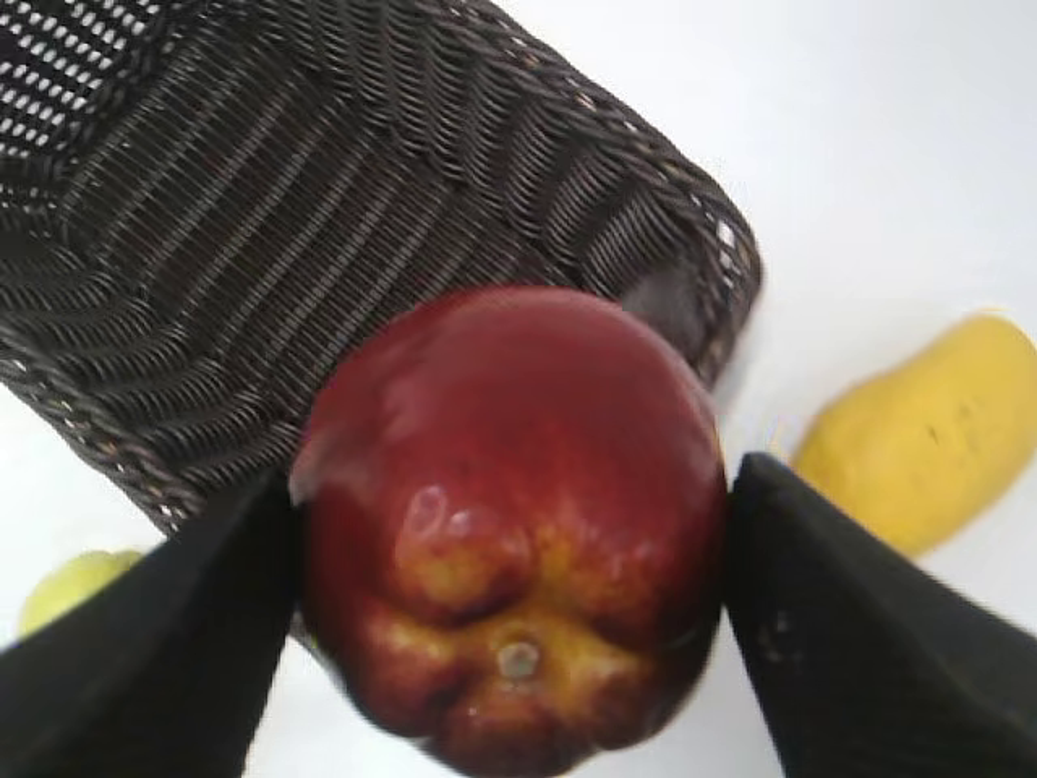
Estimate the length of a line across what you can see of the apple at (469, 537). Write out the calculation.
Physical span: about 5.6 cm
Edge pixels: (306, 556), (721, 510)
Span in the image = sqrt((721 - 306)^2 + (556 - 510)^2) = 418 px
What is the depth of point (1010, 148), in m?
0.33
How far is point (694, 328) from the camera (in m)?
0.26
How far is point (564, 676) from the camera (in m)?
0.10
